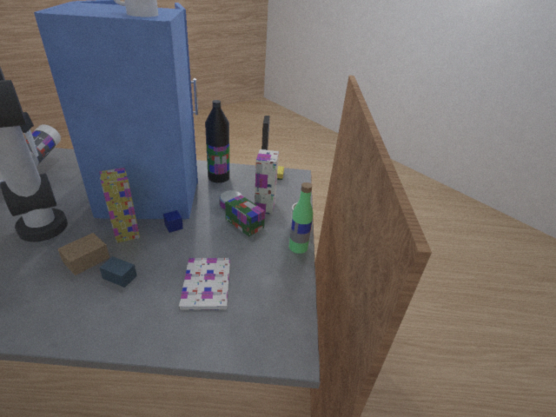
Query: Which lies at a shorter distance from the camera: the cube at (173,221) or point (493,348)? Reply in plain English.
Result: The cube at (173,221) and point (493,348) differ in depth, and the closer of them is the cube at (173,221).
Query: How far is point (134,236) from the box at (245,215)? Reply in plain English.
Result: The 3D distance between point (134,236) and the box at (245,215) comes to 13.7 inches.
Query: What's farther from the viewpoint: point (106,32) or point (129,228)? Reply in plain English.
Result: Between point (106,32) and point (129,228), the one lying at greater depth is point (129,228).
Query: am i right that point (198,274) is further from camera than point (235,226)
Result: nope
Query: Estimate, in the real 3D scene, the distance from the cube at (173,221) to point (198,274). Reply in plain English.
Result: The distance from the cube at (173,221) to point (198,274) is 8.9 inches.
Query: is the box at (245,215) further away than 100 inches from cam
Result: nope
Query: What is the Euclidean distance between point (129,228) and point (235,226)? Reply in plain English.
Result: Going straight from point (129,228) to point (235,226) covers 12.9 inches.
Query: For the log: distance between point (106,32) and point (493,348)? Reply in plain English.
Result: Point (493,348) lies at a distance from point (106,32) of about 85.1 inches.
